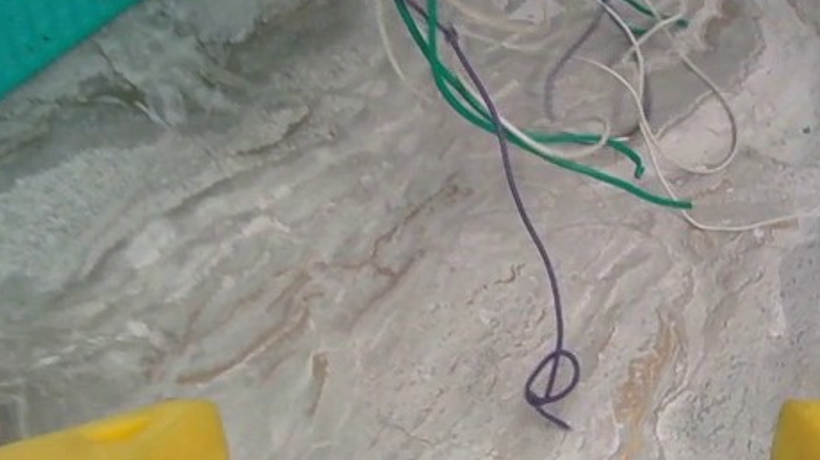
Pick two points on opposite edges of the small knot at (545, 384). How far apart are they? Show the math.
Real size ≈ 1.7 cm
Opposite edges: (527, 381), (571, 390)
Apparent size = √((571 - 527)² + (390 - 381)²) = 45 px
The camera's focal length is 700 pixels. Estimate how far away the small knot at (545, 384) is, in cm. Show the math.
Distance from the camera = focal length × real size / apparent size = 700 × 1.7 / 45 = 26.4 cm
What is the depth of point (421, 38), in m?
0.366
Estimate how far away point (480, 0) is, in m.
0.394
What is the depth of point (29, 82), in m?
0.321
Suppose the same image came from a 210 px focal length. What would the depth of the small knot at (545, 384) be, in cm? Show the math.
Distance from the camera = focal length × real size / apparent size = 210 × 1.7 / 45 = 7.9 cm
